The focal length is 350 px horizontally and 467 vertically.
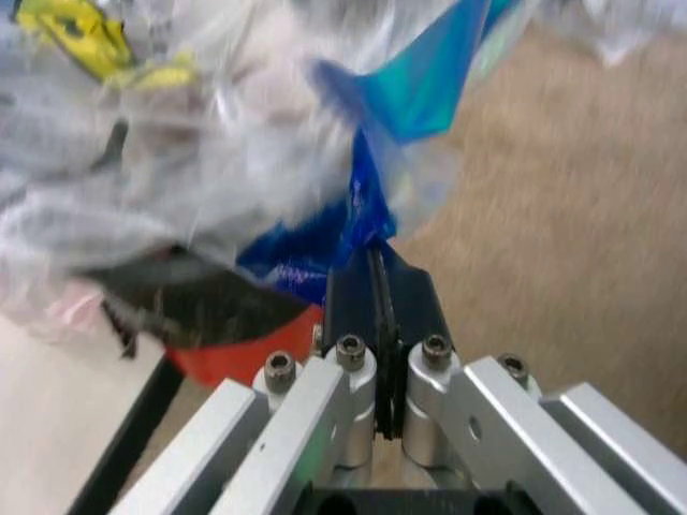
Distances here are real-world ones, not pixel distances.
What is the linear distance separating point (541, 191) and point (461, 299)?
0.190m

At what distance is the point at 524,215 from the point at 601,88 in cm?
25.7

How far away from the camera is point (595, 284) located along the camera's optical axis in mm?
430

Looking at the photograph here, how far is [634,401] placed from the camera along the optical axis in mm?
358

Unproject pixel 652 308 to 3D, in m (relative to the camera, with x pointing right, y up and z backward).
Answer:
(0.357, -0.042, -0.398)

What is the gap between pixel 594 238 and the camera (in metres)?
0.461

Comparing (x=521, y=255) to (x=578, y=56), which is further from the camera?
(x=578, y=56)

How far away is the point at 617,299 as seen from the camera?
1.355 ft

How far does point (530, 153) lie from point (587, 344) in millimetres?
265

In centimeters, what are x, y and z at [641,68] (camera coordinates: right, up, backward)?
(50.8, 24.3, -58.7)

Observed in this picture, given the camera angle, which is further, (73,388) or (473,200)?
(473,200)

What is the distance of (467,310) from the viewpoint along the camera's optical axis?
0.464 meters

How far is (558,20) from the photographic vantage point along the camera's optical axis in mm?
683

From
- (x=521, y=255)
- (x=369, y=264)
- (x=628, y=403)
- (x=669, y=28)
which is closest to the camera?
(x=369, y=264)

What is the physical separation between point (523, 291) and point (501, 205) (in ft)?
0.403

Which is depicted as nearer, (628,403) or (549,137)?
(628,403)

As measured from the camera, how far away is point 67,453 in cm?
41.1

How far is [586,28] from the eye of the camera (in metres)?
0.644

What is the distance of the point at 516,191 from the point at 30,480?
68.7 cm

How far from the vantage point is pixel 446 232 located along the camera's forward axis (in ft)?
1.764

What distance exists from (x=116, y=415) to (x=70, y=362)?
0.085m

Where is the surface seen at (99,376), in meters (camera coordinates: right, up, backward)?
(-0.302, -0.109, -0.431)

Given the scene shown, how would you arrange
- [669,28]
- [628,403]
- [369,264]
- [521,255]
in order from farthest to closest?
[669,28] > [521,255] > [628,403] > [369,264]
